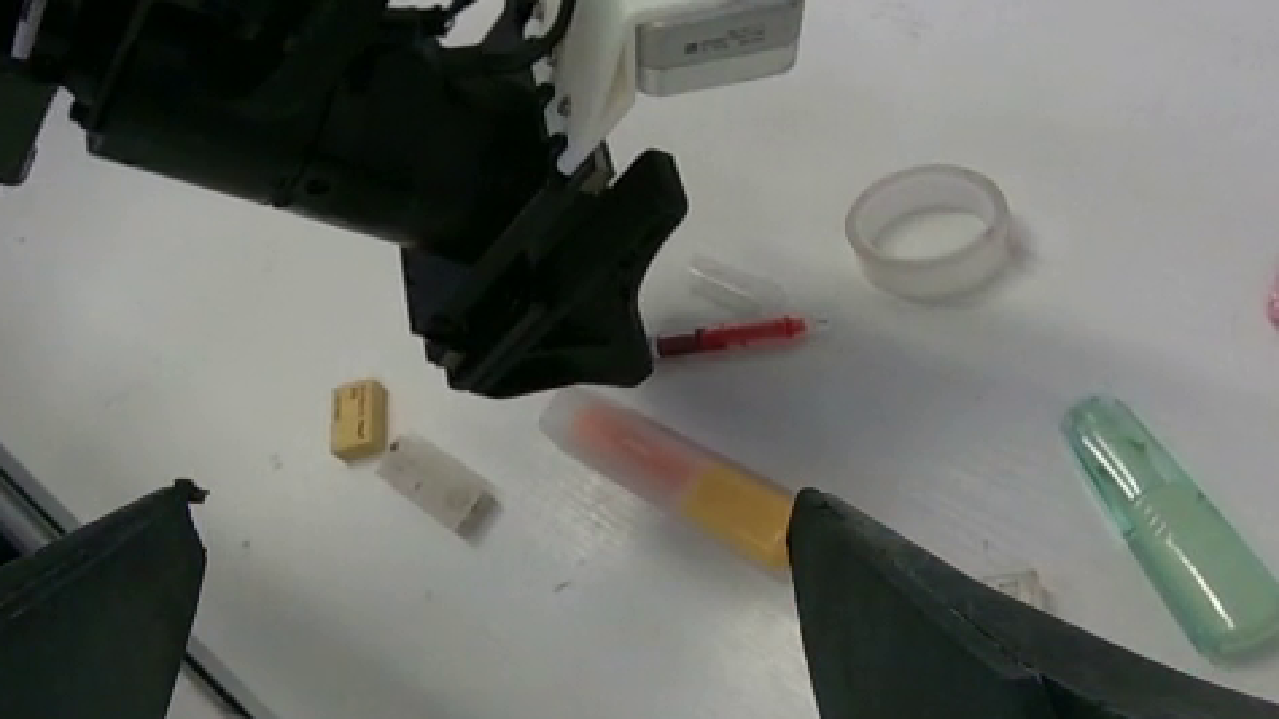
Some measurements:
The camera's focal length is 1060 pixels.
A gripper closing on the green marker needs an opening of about 0.03 m.
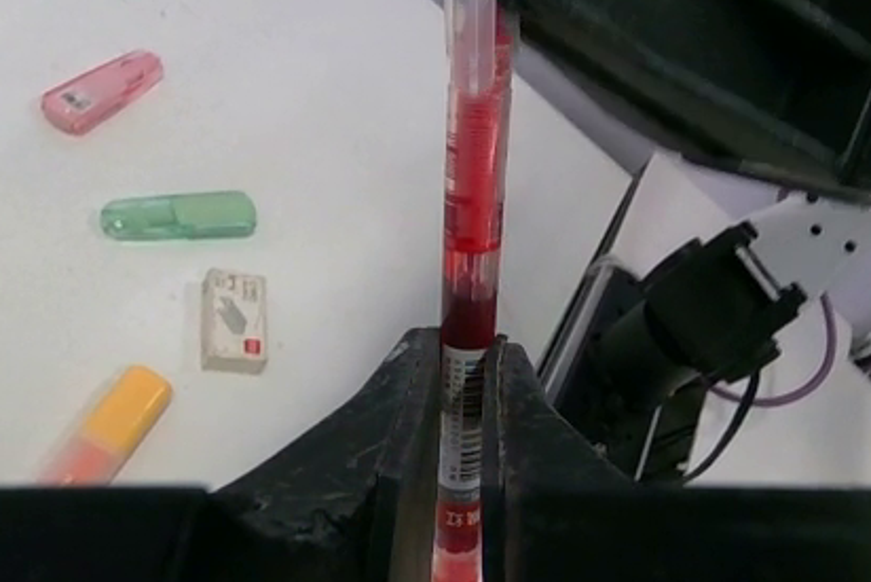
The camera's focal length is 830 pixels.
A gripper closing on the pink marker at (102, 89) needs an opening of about 0.03 m.
